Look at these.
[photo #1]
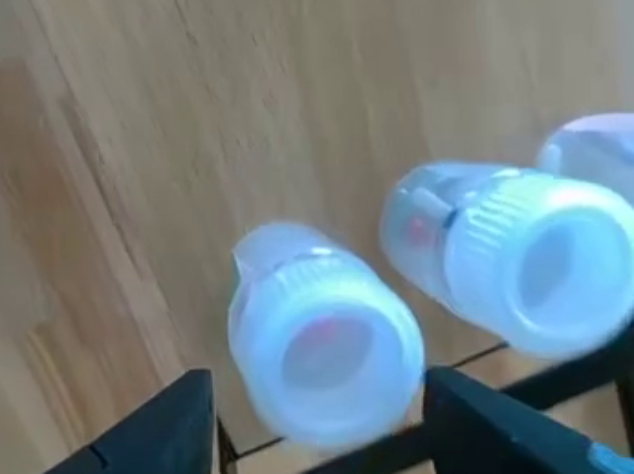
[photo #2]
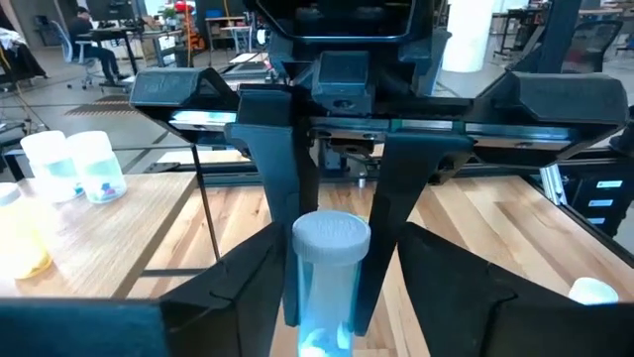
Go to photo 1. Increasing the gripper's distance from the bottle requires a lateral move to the left.
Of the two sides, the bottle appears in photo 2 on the left.
